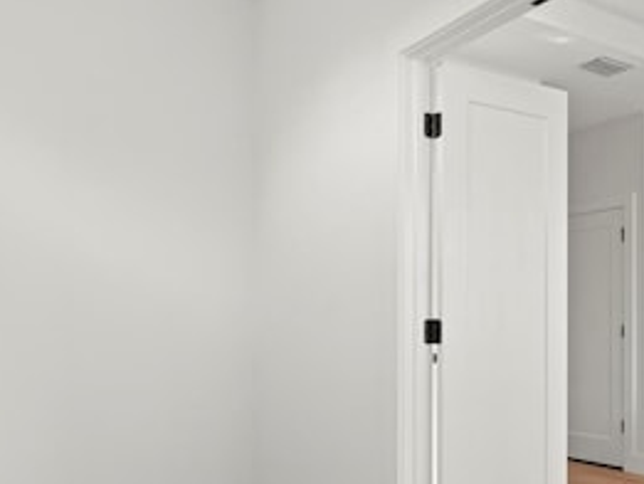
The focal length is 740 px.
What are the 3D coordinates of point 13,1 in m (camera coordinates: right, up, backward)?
(-1.27, 0.99, -3.56)

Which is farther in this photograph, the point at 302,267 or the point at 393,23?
the point at 302,267

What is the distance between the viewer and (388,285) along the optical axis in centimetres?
274

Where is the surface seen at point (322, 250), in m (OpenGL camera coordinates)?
(0.01, -0.05, -3.23)

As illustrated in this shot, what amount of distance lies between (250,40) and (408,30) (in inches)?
59.0

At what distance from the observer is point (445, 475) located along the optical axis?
2625mm

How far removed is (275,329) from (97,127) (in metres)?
1.21

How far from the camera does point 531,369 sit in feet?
9.52

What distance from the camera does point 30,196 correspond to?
11.4 feet

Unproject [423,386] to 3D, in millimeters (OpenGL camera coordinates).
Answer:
(374, -530, -2655)

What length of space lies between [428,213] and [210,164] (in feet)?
4.83

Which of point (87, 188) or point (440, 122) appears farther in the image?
point (87, 188)

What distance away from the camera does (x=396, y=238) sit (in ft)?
8.92

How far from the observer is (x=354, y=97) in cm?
306

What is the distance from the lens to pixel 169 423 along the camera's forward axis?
11.8 ft

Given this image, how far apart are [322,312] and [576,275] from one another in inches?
150

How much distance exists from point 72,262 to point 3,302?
0.33 meters

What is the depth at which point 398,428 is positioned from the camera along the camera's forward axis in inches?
103

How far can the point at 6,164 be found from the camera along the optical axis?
346 centimetres

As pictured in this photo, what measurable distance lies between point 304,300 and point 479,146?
1045mm

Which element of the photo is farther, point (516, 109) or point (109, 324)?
point (109, 324)
